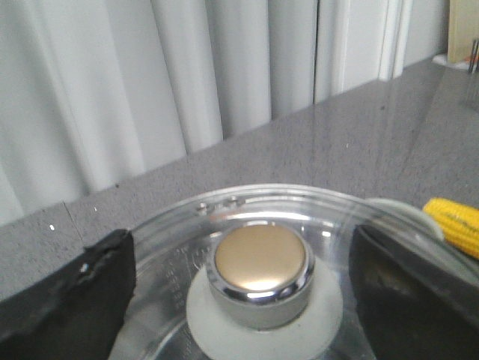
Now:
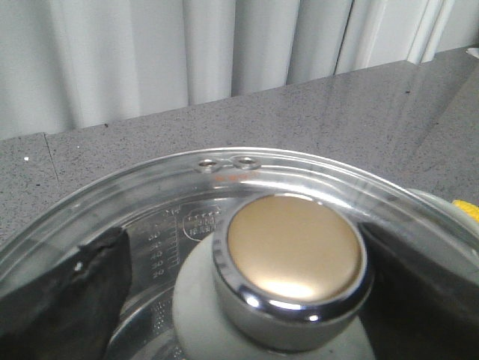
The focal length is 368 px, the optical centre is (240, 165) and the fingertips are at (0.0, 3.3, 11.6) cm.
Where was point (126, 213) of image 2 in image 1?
[145, 259]
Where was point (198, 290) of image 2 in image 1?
[203, 301]
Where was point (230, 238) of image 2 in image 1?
[217, 260]
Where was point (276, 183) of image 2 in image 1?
[258, 213]
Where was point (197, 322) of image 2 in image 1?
[205, 324]
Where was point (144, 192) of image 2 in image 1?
[157, 238]
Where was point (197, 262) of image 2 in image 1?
[199, 282]
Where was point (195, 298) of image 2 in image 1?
[202, 307]
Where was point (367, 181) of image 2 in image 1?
[326, 198]
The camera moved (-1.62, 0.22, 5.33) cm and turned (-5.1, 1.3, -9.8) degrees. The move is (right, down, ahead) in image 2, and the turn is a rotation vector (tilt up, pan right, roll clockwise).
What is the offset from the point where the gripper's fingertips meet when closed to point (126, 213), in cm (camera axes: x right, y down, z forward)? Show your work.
Same point in image 1: (145, 259)
Lens distortion: small
Corrected for the turn = (145, 259) rotated by (5.1, -1.3, 9.8) degrees = (126, 208)
Parallax in y = 208 - 213 = -5 px, too small to triangulate
Depth by eye: about 20.5 cm
Right of the camera = (x - centre x) * depth / focal length = (126 - 240) * 20.5 / 368 = -6.4 cm
Down from the camera = (y - centre y) * depth / focal length = (213 - 165) * 20.5 / 368 = 2.7 cm
From the fingertips = (right, down, depth) - fingertips = (-6.4, 2.7, 20.5) - (0.0, 3.3, 11.6) = (-6.4, -0.6, 8.9) cm
Between the fingers? no
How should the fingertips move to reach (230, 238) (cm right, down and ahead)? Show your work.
Same point in image 1: (217, 260)
Lens distortion: small
Corrected for the turn = (217, 260) rotated by (5.1, -1.3, 9.8) degrees = (196, 220)
Parallax in x = 196 - 230 = -34 px
Pixels from centre = 196 - 240 = -44 px
Depth = (focal length * move right - pixels from centre * move ahead) / parallax = (368 * (-1.62) - (-44) * 5.33) / (-34) = (-596.16 - (-234.52)) / (-34) = -361.64 / (-34) = 10.6 cm
Right of the camera = (x - centre x) * depth / focal length = (230 - 240) * 10.6 / 368 = -0.3 cm
Down from the camera = (y - centre y) * depth / focal length = (238 - 165) * 10.6 / 368 = 2.1 cm
From the fingertips = (right, down, depth) - fingertips = (-0.3, 2.1, 10.6) - (0.0, 3.3, 11.6) = (-0.3, -1.2, -1.0) cm
Between the fingers? maybe
